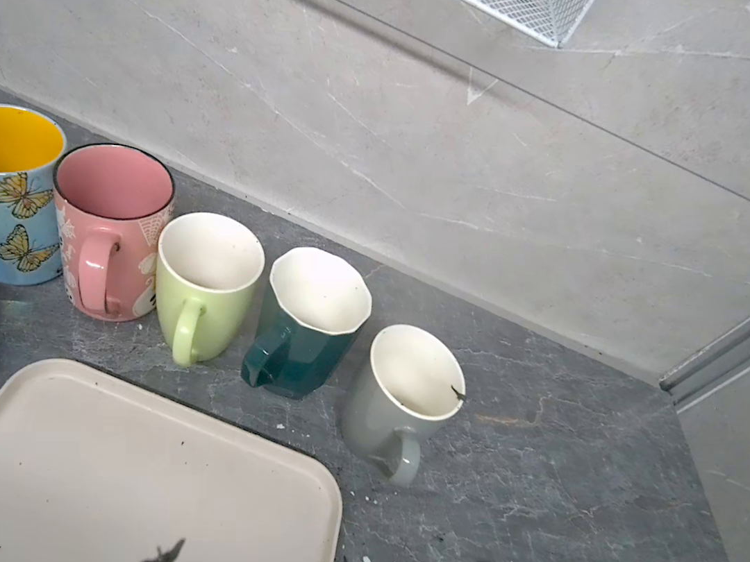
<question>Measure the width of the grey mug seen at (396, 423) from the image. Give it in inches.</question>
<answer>~2.8 inches</answer>
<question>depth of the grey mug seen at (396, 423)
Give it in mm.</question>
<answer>~349 millimetres</answer>
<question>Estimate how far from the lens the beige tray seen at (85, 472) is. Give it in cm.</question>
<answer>~33.7 centimetres</answer>
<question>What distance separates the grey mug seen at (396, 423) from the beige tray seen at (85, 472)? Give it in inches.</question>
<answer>~9.0 inches</answer>
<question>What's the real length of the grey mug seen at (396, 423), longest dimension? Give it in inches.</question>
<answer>~4.5 inches</answer>
